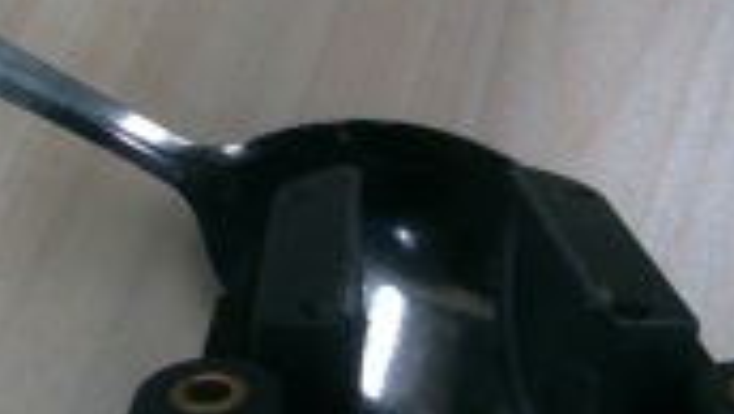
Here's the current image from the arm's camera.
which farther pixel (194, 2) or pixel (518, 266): Pixel (194, 2)
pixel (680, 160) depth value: 0.123 metres
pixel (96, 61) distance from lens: 0.130 metres
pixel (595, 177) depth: 0.122 metres
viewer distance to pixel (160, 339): 0.117 metres
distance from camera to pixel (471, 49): 0.129 metres
